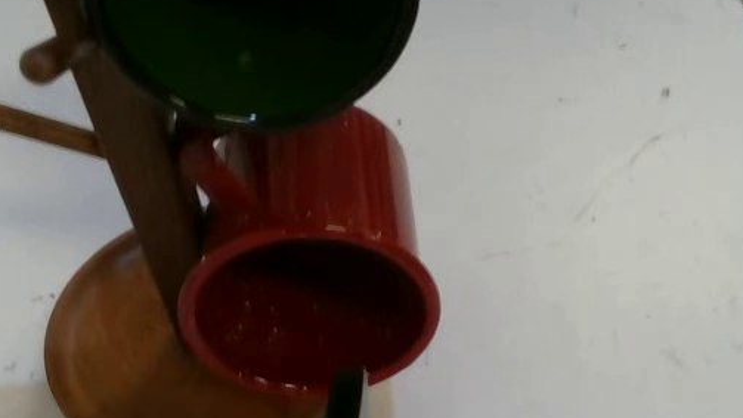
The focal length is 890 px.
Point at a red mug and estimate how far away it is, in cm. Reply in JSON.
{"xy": [307, 285], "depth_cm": 40.8}
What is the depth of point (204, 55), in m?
0.276
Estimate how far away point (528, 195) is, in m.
0.492
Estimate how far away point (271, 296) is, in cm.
40.2
